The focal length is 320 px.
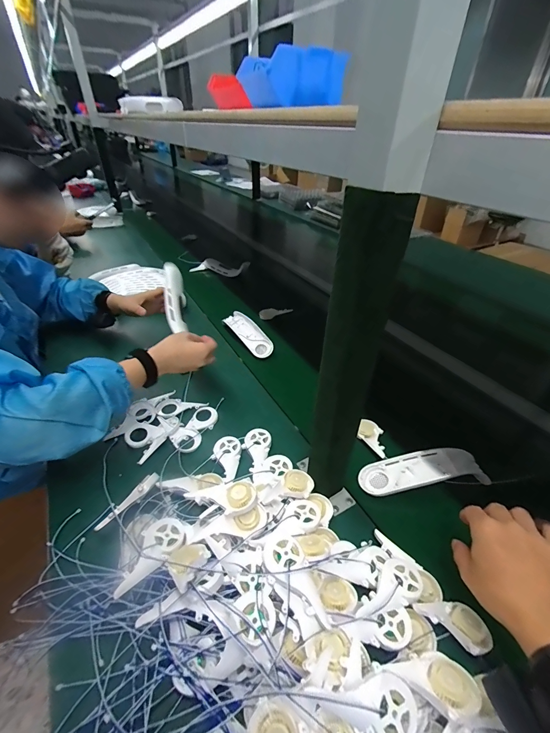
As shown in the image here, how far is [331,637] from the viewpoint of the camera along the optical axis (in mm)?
310

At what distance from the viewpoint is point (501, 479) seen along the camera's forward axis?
511 mm

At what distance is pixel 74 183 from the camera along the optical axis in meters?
2.09

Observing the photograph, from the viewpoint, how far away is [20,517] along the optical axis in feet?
1.94

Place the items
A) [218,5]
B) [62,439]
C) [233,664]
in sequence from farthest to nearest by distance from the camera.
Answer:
[218,5]
[62,439]
[233,664]

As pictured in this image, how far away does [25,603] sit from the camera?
375 millimetres

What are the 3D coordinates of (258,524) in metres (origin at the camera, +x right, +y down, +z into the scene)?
(-0.021, 0.199, 0.407)

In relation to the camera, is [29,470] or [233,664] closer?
[233,664]

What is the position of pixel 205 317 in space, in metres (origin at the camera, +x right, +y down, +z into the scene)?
(-0.206, -0.145, 0.962)

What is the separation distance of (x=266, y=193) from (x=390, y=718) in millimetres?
2567

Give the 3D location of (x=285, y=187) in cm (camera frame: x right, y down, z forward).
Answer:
(7.1, -123.9, 223.7)

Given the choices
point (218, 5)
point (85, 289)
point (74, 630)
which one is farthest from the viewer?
point (218, 5)

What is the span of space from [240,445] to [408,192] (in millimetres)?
423

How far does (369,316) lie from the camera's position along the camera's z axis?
30.8 centimetres

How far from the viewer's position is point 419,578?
0.36m

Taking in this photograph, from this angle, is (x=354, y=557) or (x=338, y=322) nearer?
(x=338, y=322)

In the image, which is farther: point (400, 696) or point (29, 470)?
point (29, 470)

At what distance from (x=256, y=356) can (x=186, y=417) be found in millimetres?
249

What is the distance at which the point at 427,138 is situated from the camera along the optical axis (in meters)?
0.22

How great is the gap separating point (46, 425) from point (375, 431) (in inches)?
19.77

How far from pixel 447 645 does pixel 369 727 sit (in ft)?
0.43

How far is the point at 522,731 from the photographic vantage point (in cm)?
23.3

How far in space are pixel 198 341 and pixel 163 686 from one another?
454 mm
